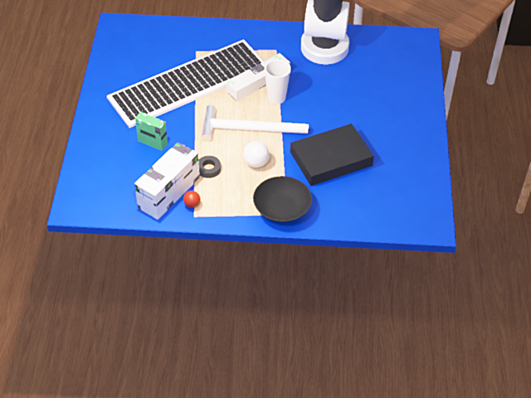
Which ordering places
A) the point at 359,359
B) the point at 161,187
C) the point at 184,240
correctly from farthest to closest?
the point at 184,240
the point at 359,359
the point at 161,187

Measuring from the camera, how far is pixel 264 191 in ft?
8.154

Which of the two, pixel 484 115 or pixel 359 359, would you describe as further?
pixel 484 115

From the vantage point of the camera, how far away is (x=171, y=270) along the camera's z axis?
3.194 metres

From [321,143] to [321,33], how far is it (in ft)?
1.191

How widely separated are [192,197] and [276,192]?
213 mm

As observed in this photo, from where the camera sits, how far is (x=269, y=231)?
242.8 centimetres

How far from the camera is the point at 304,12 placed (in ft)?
13.163

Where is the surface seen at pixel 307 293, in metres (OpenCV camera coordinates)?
(0.132, 0.298, 3.142)

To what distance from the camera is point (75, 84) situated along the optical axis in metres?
3.737

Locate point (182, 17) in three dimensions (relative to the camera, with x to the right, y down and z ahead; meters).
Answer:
(-0.242, -0.532, 2.934)

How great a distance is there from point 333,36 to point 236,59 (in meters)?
0.280

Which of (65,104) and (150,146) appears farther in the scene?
(65,104)

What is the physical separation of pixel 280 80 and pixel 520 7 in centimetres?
150.4

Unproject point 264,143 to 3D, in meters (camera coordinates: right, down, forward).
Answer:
(-0.003, -0.146, 2.614)

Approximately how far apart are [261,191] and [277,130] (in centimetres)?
21.9

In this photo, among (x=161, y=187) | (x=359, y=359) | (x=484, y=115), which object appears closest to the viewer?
(x=161, y=187)

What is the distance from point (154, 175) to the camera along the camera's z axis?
241.4 cm

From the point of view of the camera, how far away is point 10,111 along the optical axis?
11.950 feet

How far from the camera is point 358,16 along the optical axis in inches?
134.28

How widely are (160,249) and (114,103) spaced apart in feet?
2.321

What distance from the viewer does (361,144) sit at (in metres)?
2.563
